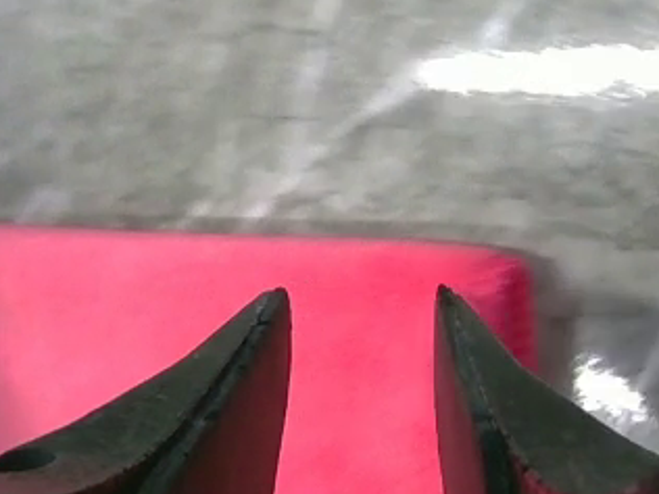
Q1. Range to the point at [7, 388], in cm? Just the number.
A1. 30.6

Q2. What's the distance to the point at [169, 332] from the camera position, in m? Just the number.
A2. 0.242

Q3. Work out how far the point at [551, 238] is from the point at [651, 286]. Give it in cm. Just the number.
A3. 2.2

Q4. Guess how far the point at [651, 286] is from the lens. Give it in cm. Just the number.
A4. 15.1

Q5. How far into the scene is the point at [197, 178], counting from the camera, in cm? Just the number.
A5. 24.1

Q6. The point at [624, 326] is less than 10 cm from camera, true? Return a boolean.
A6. False

